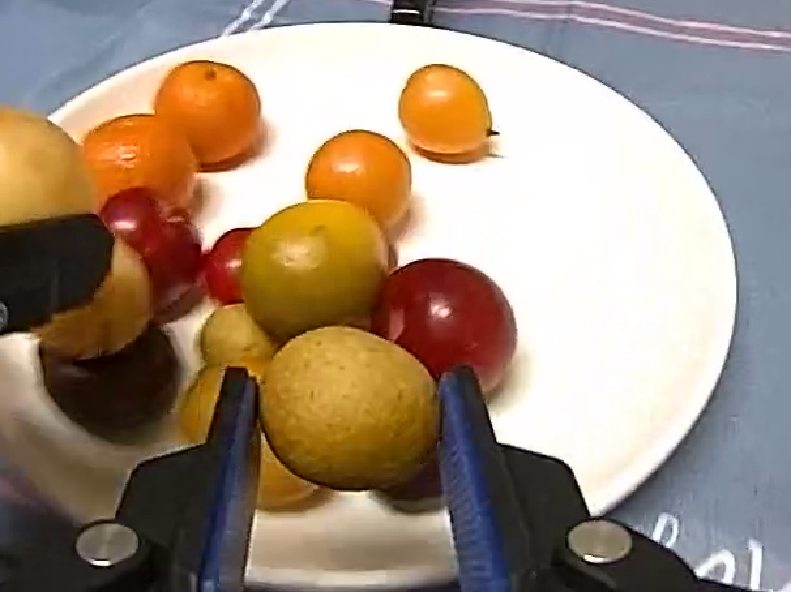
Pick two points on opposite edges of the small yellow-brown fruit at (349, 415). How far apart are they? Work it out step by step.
True size ≈ 2.5 cm
Edges: (347, 492), (352, 328)
Apparent size = √((352 − 347)² + (492 − 328)²) = 164 px
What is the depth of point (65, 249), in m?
0.137
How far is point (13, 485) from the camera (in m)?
0.211
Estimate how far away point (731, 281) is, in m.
0.223
